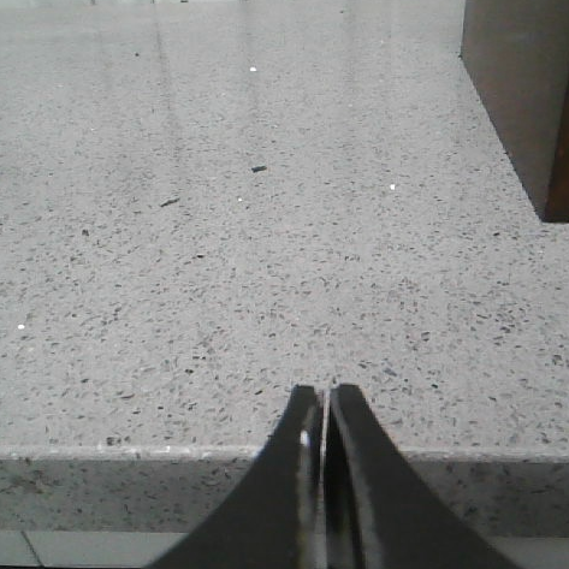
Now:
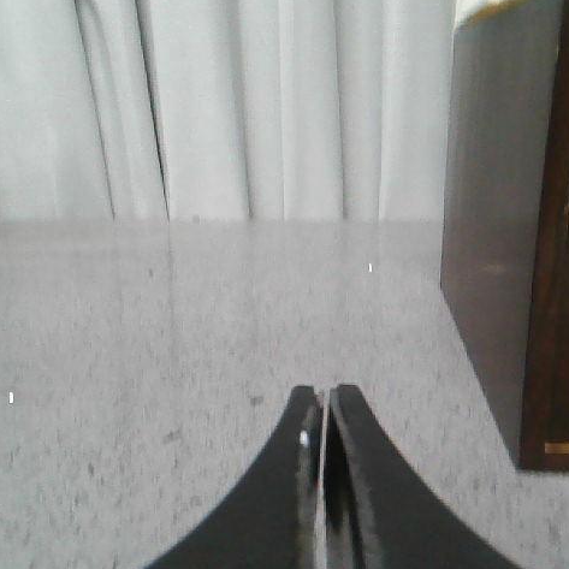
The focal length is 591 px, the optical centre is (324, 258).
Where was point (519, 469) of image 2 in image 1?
[544, 221]
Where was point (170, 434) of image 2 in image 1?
[169, 202]
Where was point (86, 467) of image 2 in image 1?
[83, 232]
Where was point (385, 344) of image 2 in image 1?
[399, 113]
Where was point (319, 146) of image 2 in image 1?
out of view
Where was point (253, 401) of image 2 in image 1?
[256, 170]
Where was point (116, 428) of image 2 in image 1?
[112, 198]
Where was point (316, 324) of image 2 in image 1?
[323, 97]
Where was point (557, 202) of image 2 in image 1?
out of view
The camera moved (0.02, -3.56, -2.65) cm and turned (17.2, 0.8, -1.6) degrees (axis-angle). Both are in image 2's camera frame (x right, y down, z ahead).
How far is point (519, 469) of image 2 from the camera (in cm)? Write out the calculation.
Match in image 1: (544, 221)
Lens distortion: small
With the camera's turn undone = (544, 221) rotated by (-17.2, -0.8, 1.6) degrees = (539, 407)
Shift in y = 407 − 469 = -62 px
Pixels from centre = 407 − 258 = 149 px
Depth = (focal length × move down − pixels from centre × move ahead) ÷ shift = (591 × (-3.56) − 149 × (-2.65)) ÷ (-62) = (-2103.96 − (-394.85)) ÷ (-62) = -1709.11 ÷ (-62) = 27.6 cm
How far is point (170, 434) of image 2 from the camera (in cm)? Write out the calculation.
Match in image 1: (169, 202)
Lens distortion: small
With the camera's turn undone = (169, 202) rotated by (-17.2, -0.8, 1.6) degrees = (157, 377)
Shift in y = 377 − 434 = -57 px
Pixels from centre = 377 − 258 = 119 px
Depth = (focal length × move down − pixels from centre × move ahead) ÷ shift = (591 × (-3.56) − 119 × (-2.65)) ÷ (-57) = (-2103.96 − (-315.35)) ÷ (-57) = -1788.61 ÷ (-57) = 31.4 cm
